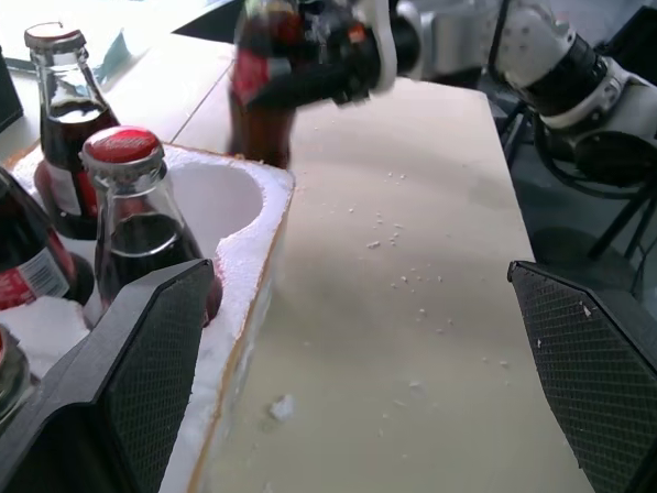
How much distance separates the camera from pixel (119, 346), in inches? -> 2.5 inches.
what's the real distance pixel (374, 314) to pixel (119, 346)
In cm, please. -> 28.4 centimeters.
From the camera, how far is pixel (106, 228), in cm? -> 16.9 centimeters.
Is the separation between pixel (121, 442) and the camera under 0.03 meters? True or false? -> False.
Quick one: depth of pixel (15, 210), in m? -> 0.189 meters.
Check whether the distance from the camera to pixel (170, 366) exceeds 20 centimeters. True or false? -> False.
